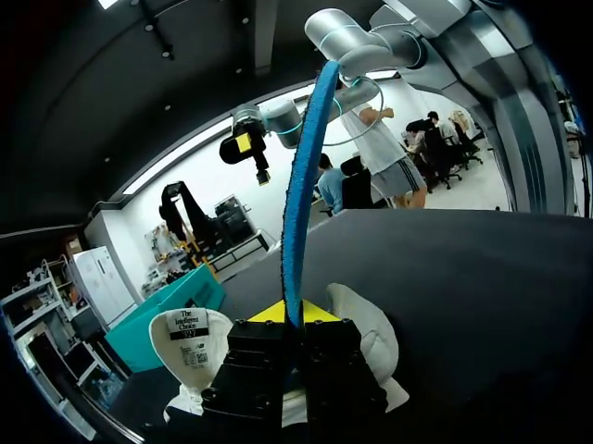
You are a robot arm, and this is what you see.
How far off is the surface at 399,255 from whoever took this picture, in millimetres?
333 millimetres

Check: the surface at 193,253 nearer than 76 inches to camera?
no

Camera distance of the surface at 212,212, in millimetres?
2974 millimetres

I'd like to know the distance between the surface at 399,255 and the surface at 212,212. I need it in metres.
3.067 metres

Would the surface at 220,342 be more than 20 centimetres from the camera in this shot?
no

